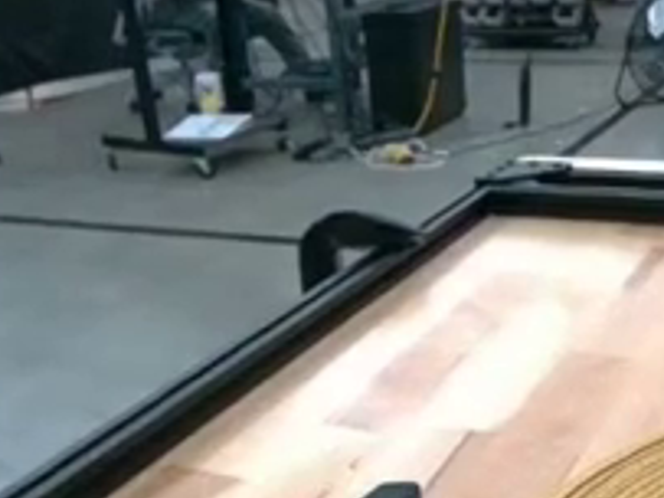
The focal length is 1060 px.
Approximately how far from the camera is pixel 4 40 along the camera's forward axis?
15.035ft

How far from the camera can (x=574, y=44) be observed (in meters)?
4.83

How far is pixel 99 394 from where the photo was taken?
2409 millimetres

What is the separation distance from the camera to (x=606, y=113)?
4.00 m

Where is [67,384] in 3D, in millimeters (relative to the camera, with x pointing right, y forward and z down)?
(-569, 2468, 305)

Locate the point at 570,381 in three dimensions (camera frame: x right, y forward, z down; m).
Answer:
(0.118, 0.511, 0.065)

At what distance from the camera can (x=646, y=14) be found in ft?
14.86

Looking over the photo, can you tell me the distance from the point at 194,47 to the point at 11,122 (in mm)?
890

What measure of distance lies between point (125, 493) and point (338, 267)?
28.1cm

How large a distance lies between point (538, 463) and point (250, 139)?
12.772 feet

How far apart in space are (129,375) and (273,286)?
0.51 meters

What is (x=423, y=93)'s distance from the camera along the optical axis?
418.8 cm

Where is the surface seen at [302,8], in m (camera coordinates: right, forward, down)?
(-0.096, 4.620, -0.991)

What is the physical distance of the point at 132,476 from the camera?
1.587ft

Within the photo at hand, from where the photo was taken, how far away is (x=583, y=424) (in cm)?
47.1

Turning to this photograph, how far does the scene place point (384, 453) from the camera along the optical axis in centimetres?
47.1
